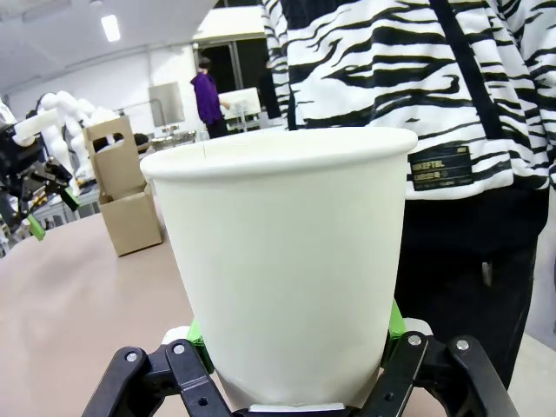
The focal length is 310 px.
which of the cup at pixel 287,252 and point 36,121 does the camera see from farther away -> Point 36,121.
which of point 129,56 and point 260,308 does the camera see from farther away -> Point 129,56.
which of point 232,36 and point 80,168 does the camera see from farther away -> Point 232,36.
